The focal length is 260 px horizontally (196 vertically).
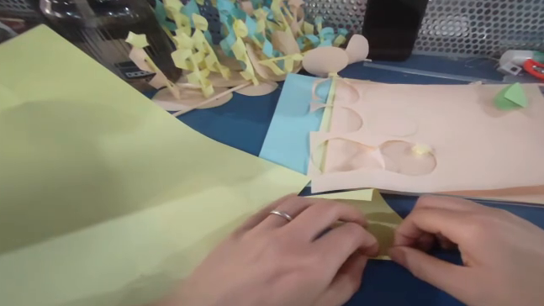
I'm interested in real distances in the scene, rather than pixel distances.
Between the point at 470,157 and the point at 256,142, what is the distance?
0.21 meters

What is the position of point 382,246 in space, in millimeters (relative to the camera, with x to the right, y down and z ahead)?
(78, 88, 171)

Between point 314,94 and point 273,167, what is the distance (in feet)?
0.47

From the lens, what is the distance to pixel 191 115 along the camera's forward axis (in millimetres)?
321

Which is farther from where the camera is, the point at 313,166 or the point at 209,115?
the point at 209,115

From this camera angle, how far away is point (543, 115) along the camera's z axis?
0.832 ft

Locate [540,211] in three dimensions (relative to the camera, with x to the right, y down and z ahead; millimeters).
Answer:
(219, 64, 174)

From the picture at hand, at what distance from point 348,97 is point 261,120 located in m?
0.11

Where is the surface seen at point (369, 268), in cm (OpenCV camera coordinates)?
(6.6, 10.4, 16.5)

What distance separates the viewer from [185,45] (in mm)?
273

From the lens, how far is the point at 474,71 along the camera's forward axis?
1.099 ft

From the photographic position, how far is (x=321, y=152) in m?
0.25

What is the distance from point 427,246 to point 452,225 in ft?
0.16

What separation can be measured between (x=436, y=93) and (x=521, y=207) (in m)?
0.20

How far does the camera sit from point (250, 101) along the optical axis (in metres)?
0.33

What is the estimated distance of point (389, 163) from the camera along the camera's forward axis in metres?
0.23

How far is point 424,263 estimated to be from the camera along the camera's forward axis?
0.461 feet

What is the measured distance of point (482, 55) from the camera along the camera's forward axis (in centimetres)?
36.1

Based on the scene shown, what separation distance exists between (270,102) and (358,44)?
163 millimetres

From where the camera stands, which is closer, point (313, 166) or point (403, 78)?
point (313, 166)
